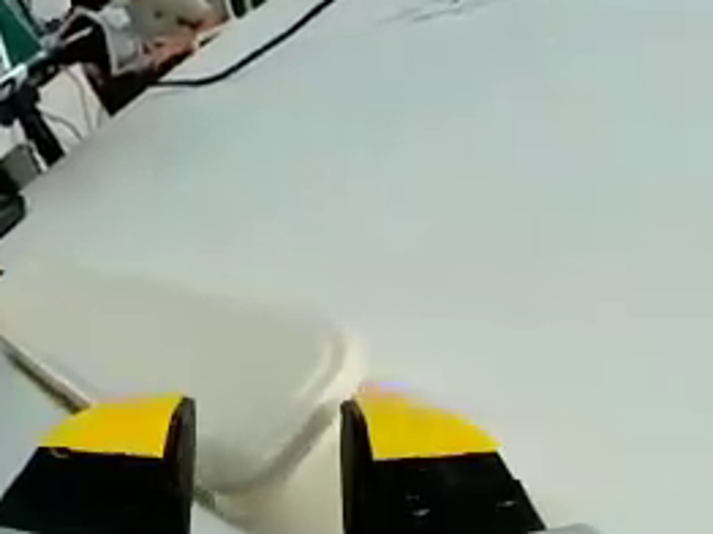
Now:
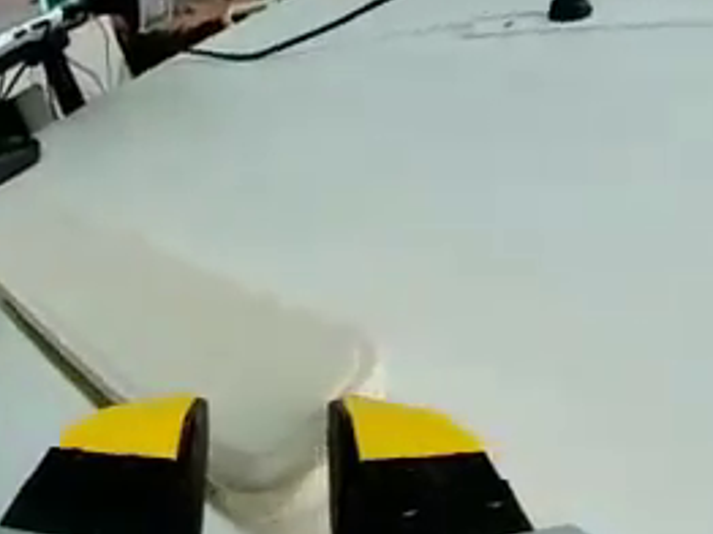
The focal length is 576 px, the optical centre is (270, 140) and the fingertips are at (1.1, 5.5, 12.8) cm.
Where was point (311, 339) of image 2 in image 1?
[296, 340]
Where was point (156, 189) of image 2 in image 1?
[140, 220]
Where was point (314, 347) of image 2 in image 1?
[298, 346]
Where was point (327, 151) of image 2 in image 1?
[295, 153]
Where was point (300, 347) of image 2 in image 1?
[288, 348]
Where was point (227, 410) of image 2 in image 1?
[216, 413]
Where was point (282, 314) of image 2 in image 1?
[275, 323]
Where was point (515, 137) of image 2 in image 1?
[471, 107]
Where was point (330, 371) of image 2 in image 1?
[304, 365]
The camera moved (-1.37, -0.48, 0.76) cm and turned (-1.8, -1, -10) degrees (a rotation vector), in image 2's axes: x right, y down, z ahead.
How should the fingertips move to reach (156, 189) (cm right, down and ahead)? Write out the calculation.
In image 1: (140, 220)
Lens distortion: too large to triangulate
Depth by eye ≈ 36.4 cm
Right of the camera ≈ -7.4 cm
Down from the camera ≈ 3.2 cm
From the fingertips = (right, down, depth) − fingertips = (-7.4, 3.2, 36.4) − (1.1, 5.5, 12.8) = (-8.5, -2.3, 23.6) cm
Is that point where the fingertips would close? no
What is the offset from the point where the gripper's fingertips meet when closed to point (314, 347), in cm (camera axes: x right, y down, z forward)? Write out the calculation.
In image 1: (298, 346)
Lens distortion: too large to triangulate
Depth by eye ≈ 15.1 cm
Right of the camera ≈ 1.2 cm
Down from the camera ≈ 5.7 cm
From the fingertips = (right, down, depth) − fingertips = (1.2, 5.7, 15.1) − (1.1, 5.5, 12.8) = (0.1, 0.2, 2.3) cm
Is that point where the fingertips would close? no
